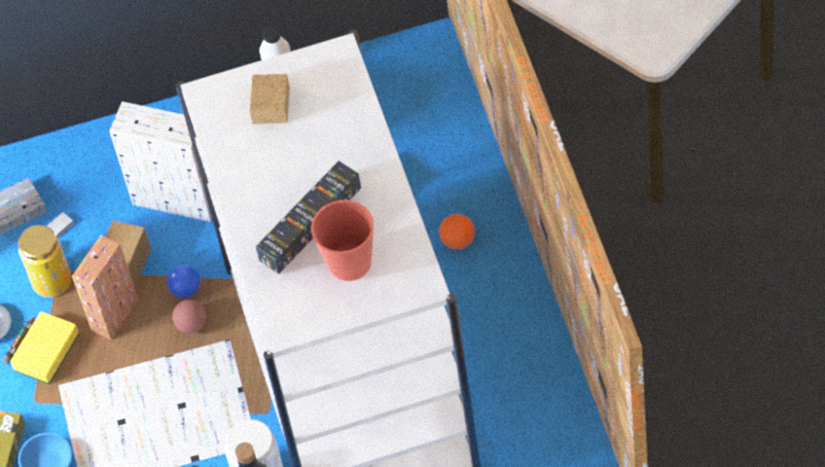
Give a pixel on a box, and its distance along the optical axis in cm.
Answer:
(303, 216), 435.8 cm

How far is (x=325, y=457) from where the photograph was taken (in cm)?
464.4

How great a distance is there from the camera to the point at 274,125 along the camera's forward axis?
4.502 metres

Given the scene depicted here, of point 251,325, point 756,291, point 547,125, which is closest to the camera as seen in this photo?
point 547,125

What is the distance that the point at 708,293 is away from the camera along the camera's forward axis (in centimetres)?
592.7

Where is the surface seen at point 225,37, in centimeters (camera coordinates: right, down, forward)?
(-34.1, -35.6, 532.9)

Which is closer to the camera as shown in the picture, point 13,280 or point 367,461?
point 367,461

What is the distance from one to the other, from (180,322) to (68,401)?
22.9 cm

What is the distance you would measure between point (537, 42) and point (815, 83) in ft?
1.972

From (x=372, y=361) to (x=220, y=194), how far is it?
1.125 feet

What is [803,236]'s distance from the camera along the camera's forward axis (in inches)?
235.35

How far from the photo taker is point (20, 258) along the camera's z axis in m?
5.078

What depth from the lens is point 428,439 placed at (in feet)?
15.241

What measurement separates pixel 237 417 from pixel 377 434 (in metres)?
0.316

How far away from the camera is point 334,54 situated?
456.3cm

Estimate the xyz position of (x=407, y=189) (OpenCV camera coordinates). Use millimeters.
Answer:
(-8, -67, 4418)

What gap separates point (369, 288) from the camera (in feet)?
14.206

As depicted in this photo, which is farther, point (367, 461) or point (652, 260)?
point (652, 260)
